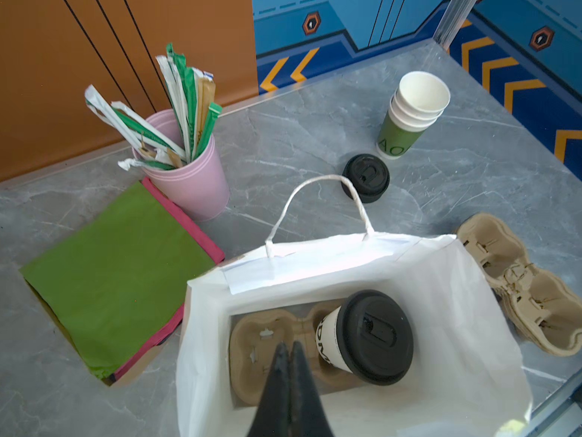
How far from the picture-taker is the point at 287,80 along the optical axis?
63.2cm

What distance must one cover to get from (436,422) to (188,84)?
0.401m

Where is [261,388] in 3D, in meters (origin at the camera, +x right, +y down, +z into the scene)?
(-0.042, 0.219, 0.352)

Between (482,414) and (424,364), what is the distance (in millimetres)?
81

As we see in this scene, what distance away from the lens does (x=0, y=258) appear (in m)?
0.424

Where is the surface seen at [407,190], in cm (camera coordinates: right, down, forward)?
(24.0, -5.5, 51.9)

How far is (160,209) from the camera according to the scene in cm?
41.2

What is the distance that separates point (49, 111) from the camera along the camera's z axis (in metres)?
0.441

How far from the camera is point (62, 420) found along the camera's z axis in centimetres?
34.9

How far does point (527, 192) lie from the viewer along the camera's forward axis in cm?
53.3

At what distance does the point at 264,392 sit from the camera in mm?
71

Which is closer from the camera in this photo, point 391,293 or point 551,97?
point 391,293

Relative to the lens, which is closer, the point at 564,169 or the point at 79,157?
the point at 79,157

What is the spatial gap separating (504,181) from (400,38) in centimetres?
45.7

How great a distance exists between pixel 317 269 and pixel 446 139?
536 mm

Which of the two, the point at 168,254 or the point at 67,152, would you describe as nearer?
the point at 168,254

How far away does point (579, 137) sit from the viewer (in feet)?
1.891

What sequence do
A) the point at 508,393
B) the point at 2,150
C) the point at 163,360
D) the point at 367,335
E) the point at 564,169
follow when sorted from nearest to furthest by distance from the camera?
the point at 508,393 < the point at 367,335 < the point at 163,360 < the point at 2,150 < the point at 564,169

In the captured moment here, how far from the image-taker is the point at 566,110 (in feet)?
1.900

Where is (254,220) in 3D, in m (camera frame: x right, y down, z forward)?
(-0.069, 0.004, 0.475)

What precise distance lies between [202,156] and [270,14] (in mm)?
336

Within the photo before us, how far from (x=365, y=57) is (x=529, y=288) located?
0.625 meters

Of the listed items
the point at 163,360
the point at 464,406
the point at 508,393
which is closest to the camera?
the point at 508,393
